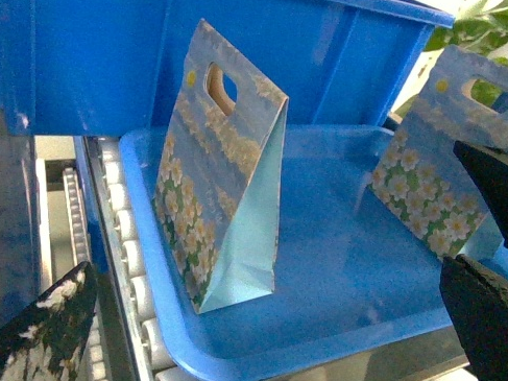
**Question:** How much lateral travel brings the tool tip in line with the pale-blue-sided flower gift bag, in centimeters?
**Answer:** left 1.6 cm

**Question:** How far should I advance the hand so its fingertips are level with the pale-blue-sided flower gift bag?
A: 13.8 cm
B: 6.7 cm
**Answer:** A: 13.8 cm

